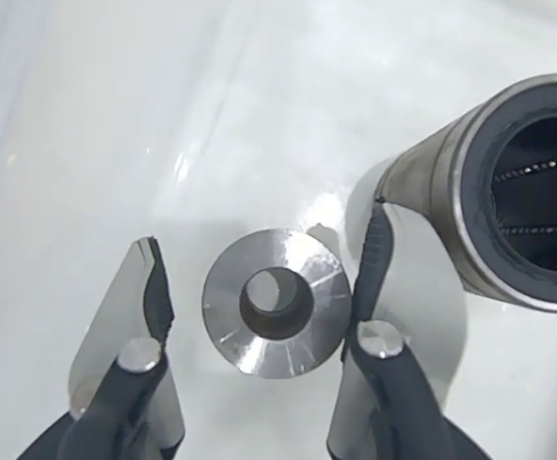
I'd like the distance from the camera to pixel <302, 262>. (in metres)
approximately 0.109m
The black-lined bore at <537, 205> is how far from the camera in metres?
approximately 0.124m
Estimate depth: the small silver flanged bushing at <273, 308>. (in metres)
approximately 0.110m
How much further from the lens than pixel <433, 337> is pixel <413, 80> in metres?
approximately 0.065m
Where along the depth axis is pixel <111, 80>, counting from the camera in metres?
approximately 0.144m
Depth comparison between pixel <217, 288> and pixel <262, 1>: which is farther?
pixel <262, 1>
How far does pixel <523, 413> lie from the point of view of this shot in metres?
approximately 0.162m
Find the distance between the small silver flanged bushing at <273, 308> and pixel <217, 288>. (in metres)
approximately 0.014m
